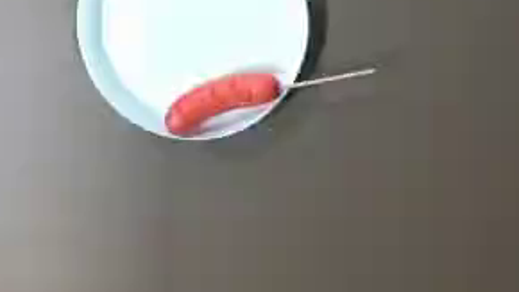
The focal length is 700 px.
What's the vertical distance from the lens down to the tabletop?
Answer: About 575 mm
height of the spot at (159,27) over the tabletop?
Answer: About 0 mm
